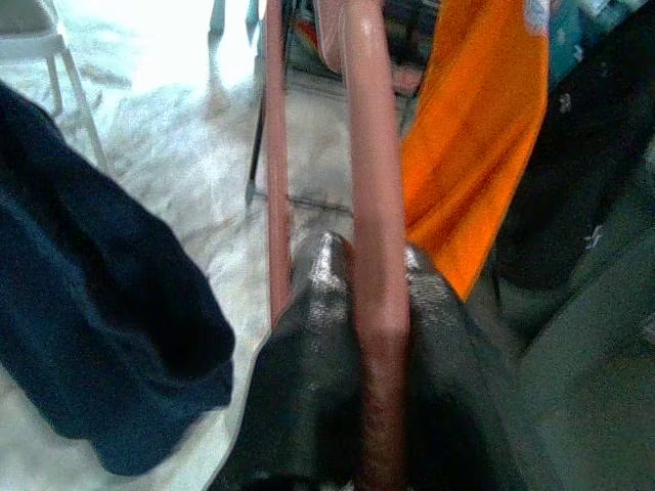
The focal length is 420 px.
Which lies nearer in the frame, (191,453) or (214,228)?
(191,453)

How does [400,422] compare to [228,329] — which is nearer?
[400,422]

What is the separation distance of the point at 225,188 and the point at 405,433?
1089mm

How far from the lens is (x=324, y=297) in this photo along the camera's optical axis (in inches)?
2.60

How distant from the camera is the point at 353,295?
0.067 m

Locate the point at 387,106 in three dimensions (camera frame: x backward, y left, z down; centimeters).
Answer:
(-6.6, -1.0, -2.2)

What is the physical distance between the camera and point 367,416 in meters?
0.062

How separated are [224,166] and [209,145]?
0.331ft

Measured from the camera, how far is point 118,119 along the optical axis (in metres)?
1.189

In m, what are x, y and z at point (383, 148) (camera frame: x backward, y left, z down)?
(-0.065, -0.009, -0.015)

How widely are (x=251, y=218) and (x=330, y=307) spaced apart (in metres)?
1.006

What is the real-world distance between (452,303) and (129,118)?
134.0 centimetres

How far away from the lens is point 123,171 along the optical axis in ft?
3.449

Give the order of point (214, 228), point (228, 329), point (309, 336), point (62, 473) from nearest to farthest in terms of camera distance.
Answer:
point (309, 336) < point (228, 329) < point (62, 473) < point (214, 228)

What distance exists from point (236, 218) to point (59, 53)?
48.1cm

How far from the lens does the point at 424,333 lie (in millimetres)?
60

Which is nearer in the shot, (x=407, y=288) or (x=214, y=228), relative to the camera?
(x=407, y=288)

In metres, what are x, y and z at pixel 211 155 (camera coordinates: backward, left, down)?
(-1.176, 0.328, -0.248)

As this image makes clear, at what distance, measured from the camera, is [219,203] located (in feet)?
3.476

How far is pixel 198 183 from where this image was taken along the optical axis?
1.087 meters

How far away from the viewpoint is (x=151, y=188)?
1.036 m

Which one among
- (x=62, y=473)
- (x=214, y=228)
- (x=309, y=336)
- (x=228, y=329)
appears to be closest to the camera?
(x=309, y=336)
